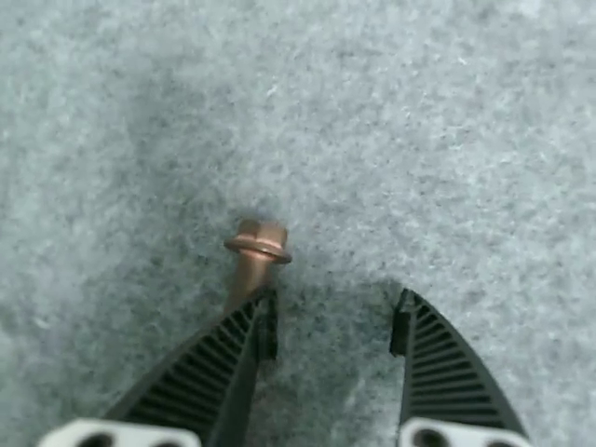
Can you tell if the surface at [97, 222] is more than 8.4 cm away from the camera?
Yep.
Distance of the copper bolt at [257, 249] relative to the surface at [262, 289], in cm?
Around 1.2 cm.
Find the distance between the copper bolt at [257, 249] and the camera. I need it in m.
Around 0.121 m.
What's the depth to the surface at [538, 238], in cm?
Around 12.7 cm.
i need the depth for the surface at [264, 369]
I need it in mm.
Around 122 mm.
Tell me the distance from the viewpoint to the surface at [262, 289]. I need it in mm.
Around 123 mm.
